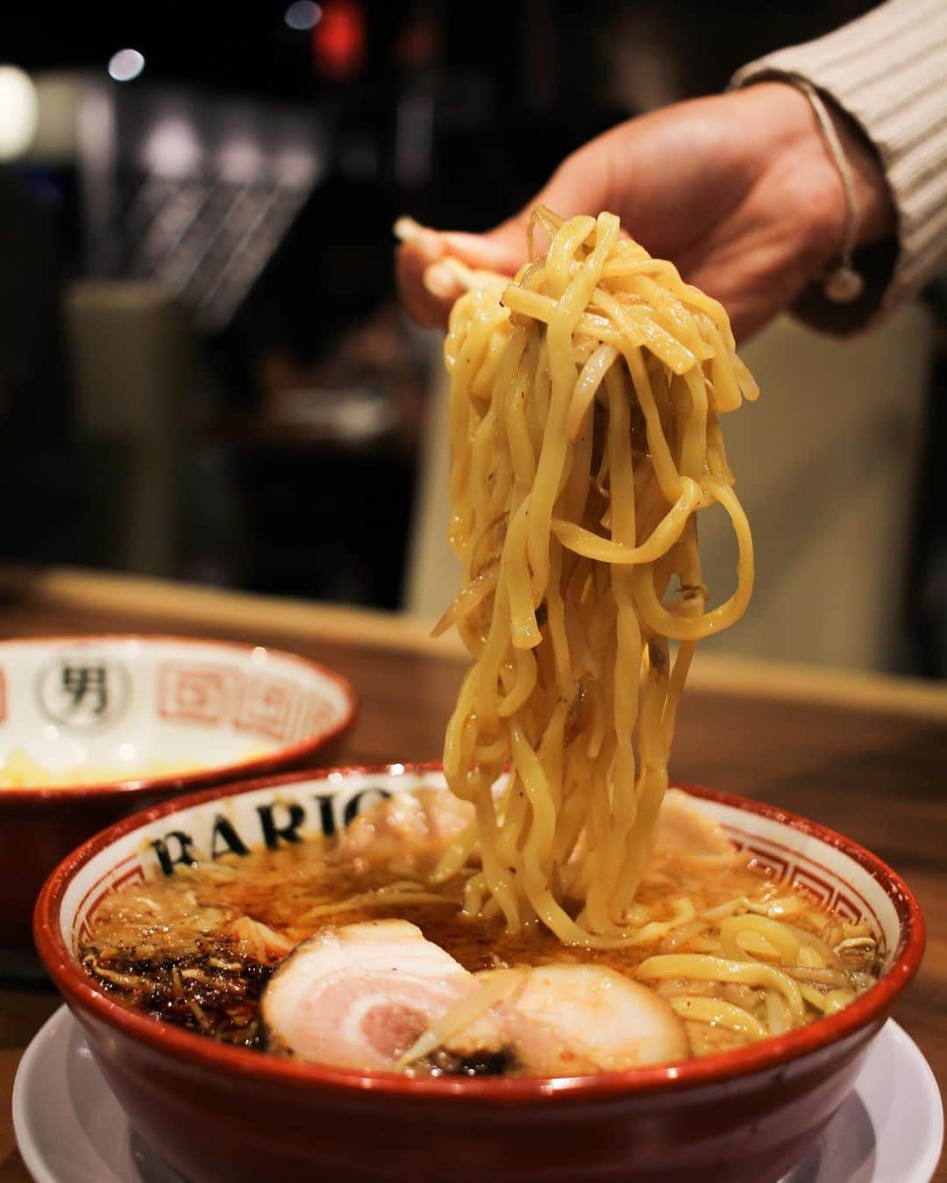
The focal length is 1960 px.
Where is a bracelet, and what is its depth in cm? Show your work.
Location: (842, 271)
Opposite edges: (811, 84), (851, 302)
Size in pixels = sqrt((851 - 811)^2 + (302 - 84)^2) = 222 px
True size: about 6.0 cm
Depth = focal length * true size / size in pixels = 1960 * 6.0 / 222 = 53.0 cm
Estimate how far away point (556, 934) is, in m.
0.35
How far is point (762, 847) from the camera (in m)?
0.37
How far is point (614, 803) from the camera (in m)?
0.36
